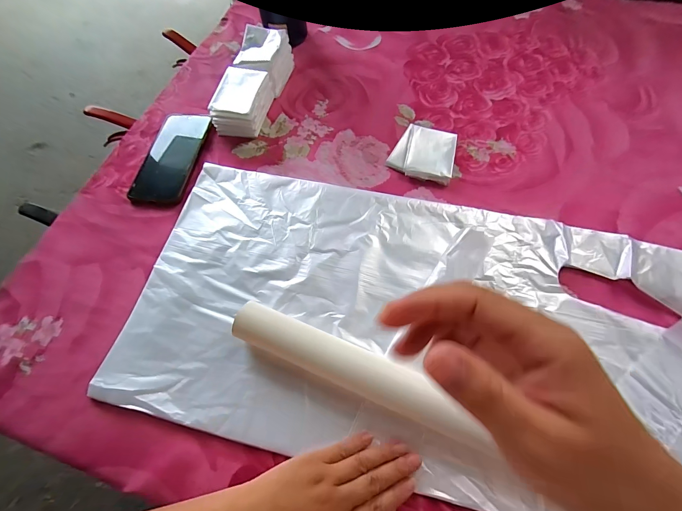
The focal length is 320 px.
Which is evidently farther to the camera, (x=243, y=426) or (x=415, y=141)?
(x=415, y=141)

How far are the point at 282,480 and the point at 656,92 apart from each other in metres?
0.70

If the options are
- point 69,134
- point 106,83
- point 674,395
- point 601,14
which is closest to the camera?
point 674,395

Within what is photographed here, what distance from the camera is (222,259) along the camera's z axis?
380 mm

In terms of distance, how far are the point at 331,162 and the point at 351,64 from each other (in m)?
0.21

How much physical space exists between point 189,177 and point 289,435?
34.9 cm

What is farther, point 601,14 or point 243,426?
point 601,14

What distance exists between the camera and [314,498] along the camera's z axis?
249mm

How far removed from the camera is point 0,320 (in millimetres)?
365

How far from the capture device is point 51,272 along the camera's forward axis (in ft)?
1.27

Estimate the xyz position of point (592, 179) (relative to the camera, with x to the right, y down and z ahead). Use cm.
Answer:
(32.9, -10.0, 41.2)

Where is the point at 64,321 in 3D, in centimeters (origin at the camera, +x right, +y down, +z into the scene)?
(-31.7, 7.6, 36.2)

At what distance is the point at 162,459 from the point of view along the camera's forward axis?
29.6 centimetres

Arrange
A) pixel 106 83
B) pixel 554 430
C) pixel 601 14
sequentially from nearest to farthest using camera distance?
pixel 554 430
pixel 601 14
pixel 106 83

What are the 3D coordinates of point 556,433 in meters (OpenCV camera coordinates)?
(0.077, 0.063, 0.112)

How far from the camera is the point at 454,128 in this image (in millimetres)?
459

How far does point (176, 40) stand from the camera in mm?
639

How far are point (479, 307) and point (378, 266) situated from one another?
0.23m

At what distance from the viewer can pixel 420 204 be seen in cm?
40.0

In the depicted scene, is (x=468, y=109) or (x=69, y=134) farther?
(x=69, y=134)

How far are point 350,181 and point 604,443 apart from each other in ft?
1.20

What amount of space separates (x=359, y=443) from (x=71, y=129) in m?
1.70

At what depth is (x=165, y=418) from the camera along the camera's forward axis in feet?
1.02
